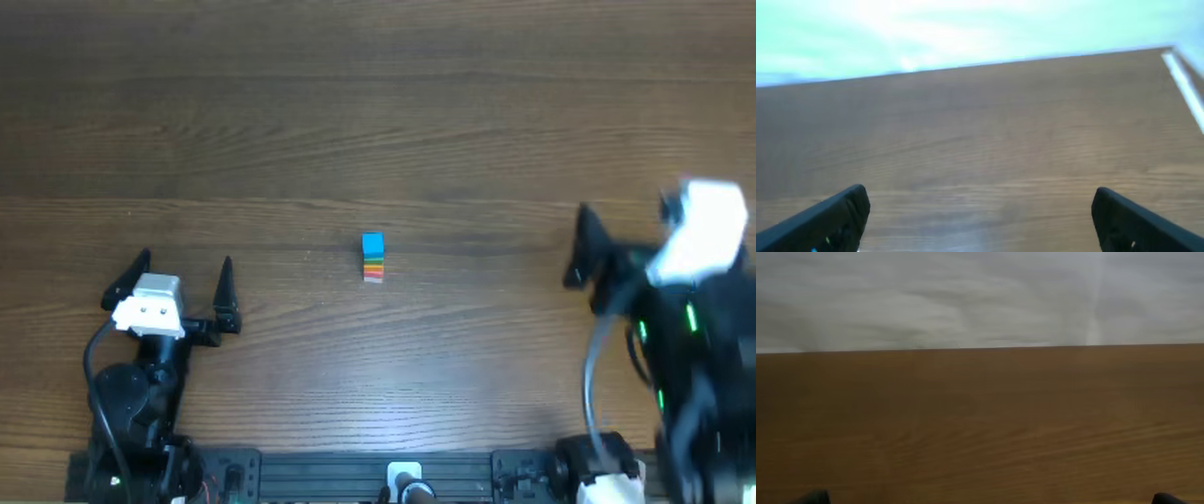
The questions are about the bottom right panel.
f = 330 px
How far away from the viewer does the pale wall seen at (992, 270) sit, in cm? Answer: 58.3 centimeters.
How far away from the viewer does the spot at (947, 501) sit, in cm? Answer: 31.6 centimeters.
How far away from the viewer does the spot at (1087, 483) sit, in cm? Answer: 33.3 centimeters.
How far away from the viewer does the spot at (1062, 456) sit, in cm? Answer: 37.0 centimeters.
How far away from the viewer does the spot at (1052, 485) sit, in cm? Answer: 33.2 centimeters.
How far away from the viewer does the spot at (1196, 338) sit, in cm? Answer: 66.3 centimeters.
